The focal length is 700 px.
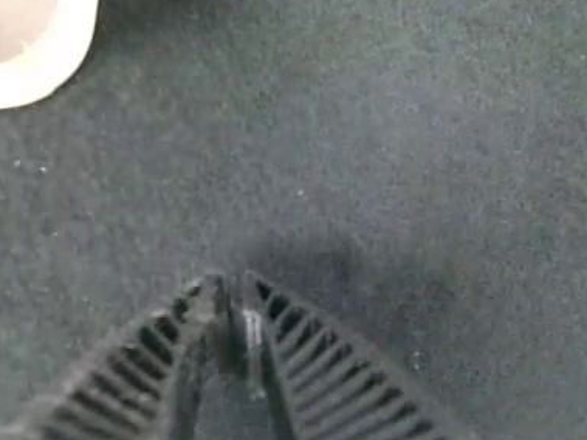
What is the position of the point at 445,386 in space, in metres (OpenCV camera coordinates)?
(0.033, 0.036, 0.150)

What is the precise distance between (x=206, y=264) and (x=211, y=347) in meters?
0.025

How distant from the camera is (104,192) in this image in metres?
0.138

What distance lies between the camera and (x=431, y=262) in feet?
0.494

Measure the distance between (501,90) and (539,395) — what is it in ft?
0.224

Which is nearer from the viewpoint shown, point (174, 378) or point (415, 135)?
point (174, 378)

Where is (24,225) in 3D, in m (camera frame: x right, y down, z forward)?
(-0.051, 0.001, 0.134)

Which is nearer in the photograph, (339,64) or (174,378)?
(174,378)

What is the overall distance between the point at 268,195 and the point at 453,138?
4.3 cm

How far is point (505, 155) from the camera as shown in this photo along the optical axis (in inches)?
6.11

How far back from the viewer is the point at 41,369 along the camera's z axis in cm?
13.3

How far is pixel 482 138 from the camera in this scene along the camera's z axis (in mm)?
154

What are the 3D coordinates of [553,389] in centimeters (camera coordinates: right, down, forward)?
(5.8, 3.8, 15.4)

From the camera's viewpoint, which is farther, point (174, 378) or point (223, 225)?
point (223, 225)

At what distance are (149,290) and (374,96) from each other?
0.062 metres

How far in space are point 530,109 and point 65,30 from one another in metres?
0.100

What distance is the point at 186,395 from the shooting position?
103 millimetres

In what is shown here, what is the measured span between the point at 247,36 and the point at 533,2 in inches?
2.64

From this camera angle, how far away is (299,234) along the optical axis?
14.5 centimetres

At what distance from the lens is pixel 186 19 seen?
0.469 ft

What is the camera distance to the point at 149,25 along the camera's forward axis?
14.1cm
